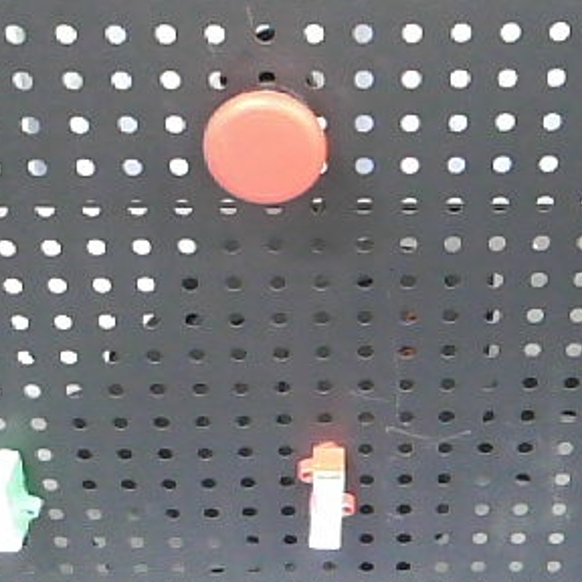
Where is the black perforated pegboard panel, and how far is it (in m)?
(247, 188), 0.317 m
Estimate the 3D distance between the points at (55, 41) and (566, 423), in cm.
23.7
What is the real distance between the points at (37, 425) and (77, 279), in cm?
7.2
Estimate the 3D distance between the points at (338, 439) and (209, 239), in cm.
10.2
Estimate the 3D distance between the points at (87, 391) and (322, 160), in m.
0.143
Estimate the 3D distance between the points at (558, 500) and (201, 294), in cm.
17.2
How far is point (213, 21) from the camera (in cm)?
31.6
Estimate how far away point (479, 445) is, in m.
0.395
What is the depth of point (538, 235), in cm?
35.0
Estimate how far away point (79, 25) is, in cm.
31.6
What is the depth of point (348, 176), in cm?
34.2
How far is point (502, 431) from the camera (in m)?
0.392
